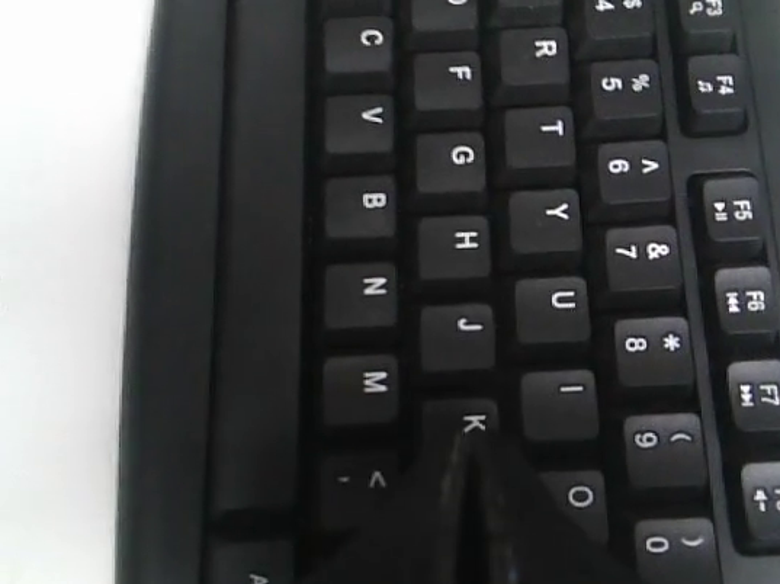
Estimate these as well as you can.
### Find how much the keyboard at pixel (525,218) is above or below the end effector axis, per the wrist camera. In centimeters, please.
Up: 4.2 centimetres

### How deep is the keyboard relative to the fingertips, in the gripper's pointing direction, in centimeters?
4.5 centimetres

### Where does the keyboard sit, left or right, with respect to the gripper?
Right

